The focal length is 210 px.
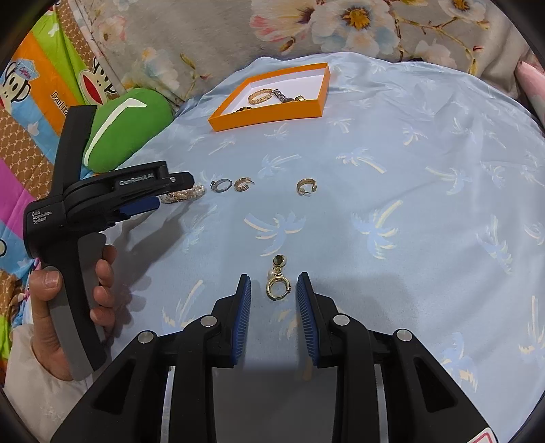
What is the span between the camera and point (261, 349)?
108 mm

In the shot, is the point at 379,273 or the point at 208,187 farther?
the point at 208,187

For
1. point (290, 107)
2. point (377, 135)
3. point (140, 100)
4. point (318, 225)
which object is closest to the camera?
point (318, 225)

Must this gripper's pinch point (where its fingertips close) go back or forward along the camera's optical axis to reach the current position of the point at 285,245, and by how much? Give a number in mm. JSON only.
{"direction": "forward", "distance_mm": 22}

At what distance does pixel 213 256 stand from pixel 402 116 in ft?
0.991

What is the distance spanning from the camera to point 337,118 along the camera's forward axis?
0.860ft

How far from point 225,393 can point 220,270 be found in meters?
0.089

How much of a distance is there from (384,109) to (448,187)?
0.598 ft

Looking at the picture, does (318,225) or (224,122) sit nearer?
(318,225)

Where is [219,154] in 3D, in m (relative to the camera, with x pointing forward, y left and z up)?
(0.282, 0.078, 0.107)

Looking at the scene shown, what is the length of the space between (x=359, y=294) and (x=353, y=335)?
0.160 feet

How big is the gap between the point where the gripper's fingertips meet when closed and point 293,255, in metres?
0.027

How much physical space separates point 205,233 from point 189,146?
255mm

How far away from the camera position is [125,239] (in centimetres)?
22.2

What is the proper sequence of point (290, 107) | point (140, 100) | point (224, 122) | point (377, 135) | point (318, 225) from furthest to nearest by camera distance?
point (140, 100) → point (224, 122) → point (290, 107) → point (377, 135) → point (318, 225)

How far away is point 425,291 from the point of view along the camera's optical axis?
98mm

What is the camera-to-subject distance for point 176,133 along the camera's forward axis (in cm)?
42.3

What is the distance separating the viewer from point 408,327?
3.54 inches

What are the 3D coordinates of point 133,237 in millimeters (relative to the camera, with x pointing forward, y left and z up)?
(218, 173, -10)

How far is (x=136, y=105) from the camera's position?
0.474 metres

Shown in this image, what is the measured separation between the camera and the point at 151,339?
0.061 meters

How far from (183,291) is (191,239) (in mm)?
52

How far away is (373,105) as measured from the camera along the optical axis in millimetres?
263

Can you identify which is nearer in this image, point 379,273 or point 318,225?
point 379,273

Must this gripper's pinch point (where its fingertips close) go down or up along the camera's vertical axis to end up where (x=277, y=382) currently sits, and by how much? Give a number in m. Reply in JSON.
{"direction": "down", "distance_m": 0.047}

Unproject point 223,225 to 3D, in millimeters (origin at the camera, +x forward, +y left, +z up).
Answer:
(183, 45, 3)

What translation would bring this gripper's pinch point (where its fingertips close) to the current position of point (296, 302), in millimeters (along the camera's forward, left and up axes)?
(-8, -12, -7)
